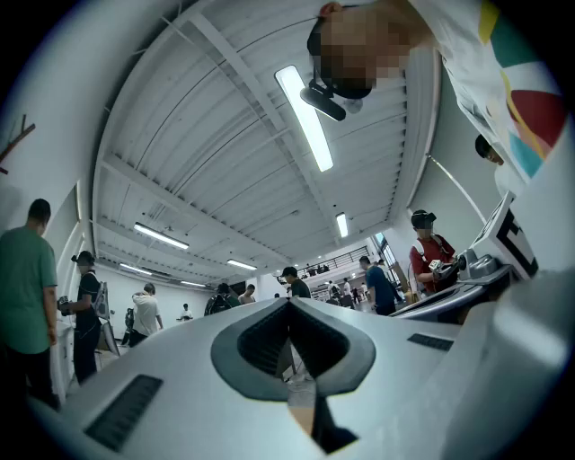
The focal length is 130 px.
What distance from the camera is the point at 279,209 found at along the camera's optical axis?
273.9 cm

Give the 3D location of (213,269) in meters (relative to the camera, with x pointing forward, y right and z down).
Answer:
(4.734, -2.799, 1.459)

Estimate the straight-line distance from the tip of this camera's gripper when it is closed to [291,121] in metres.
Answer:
1.87

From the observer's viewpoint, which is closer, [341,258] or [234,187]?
[234,187]

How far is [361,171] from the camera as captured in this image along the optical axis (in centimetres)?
220.4

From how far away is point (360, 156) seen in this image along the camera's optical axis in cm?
193.1

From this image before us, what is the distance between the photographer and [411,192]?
2334 millimetres

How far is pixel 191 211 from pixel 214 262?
2770mm

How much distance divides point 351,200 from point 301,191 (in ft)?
4.34

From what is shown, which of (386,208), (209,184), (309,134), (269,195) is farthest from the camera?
(386,208)

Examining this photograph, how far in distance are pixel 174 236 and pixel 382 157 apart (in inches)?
185.76

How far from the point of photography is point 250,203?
2.43 meters

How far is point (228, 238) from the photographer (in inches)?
128.46

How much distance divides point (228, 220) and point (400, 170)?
3.82 m

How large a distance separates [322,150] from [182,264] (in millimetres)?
5141

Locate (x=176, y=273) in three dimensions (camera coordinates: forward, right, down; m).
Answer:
(4.294, -4.256, 1.615)

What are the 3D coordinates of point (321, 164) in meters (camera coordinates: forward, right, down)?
(1.548, 0.425, -0.828)

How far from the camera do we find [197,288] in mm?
5010

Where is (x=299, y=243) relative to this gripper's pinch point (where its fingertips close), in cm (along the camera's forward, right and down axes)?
(418.2, 40.5, 33.1)

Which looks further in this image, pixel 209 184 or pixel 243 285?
pixel 243 285

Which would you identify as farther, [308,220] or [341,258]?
[341,258]

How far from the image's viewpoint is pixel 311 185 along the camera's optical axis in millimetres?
2118

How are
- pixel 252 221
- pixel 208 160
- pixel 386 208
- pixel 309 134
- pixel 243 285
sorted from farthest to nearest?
pixel 243 285 → pixel 386 208 → pixel 252 221 → pixel 208 160 → pixel 309 134

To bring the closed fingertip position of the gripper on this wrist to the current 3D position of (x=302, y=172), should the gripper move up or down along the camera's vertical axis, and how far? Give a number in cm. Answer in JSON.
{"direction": "up", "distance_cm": 91.8}

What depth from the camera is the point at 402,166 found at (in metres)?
2.15

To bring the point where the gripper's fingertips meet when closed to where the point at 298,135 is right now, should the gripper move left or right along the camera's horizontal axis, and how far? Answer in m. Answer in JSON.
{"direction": "right", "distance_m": 0.148}

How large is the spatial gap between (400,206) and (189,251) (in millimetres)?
6012
